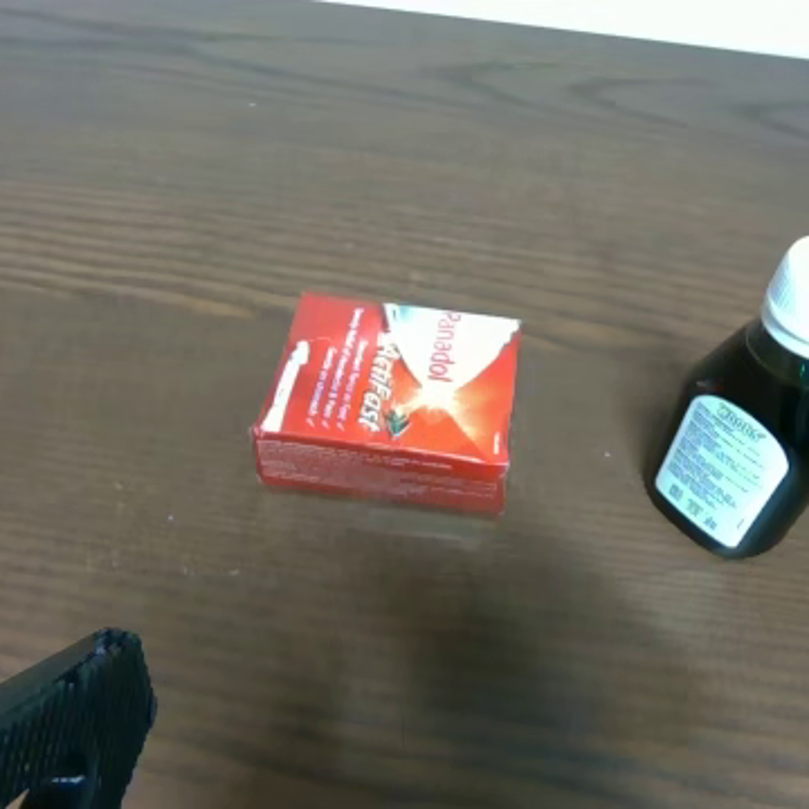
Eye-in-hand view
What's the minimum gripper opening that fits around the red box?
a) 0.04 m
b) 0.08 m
b
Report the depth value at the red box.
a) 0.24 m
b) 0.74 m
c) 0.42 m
a
